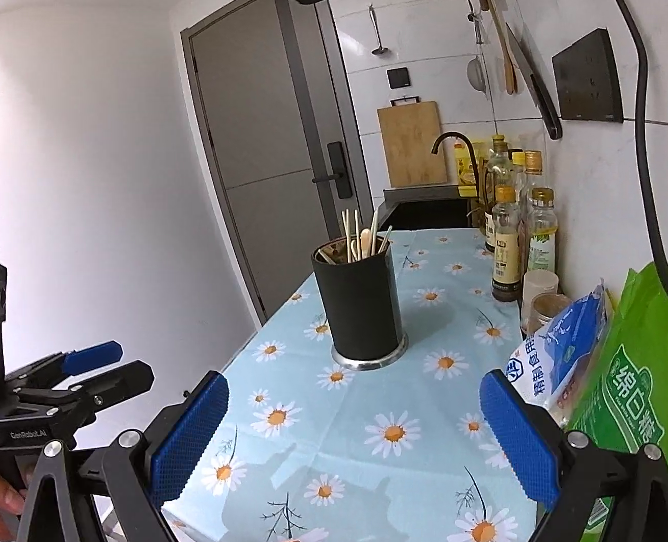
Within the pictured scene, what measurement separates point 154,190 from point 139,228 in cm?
22.4

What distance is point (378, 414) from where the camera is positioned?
1.145 feet

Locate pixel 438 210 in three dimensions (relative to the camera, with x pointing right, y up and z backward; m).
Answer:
(0.432, 0.256, -1.246)

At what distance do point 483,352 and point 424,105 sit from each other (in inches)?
43.48

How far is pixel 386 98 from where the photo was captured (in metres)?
1.192

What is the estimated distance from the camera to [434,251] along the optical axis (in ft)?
2.480

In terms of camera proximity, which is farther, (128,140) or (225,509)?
(128,140)

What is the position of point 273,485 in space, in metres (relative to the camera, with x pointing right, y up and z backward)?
(-0.070, -0.233, -0.280)

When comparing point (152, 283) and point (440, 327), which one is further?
point (152, 283)

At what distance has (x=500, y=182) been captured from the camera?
1.983 ft

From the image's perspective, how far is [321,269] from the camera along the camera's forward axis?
1.287 ft

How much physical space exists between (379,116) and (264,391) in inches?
47.21

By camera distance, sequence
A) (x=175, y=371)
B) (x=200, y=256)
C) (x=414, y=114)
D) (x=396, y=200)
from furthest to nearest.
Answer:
(x=200, y=256)
(x=175, y=371)
(x=396, y=200)
(x=414, y=114)

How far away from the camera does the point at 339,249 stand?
1.519ft

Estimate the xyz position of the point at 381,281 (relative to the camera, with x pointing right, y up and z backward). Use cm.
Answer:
(6.0, -1.3, -39.3)

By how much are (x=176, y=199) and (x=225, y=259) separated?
1.684ft

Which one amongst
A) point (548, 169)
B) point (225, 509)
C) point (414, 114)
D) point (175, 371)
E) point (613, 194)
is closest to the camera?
point (613, 194)

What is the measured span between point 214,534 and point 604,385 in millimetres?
386

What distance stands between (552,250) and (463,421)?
0.913 ft

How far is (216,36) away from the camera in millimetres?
1303

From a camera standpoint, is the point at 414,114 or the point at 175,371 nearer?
the point at 414,114

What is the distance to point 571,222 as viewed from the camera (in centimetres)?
34.3

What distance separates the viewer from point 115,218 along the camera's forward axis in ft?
3.949
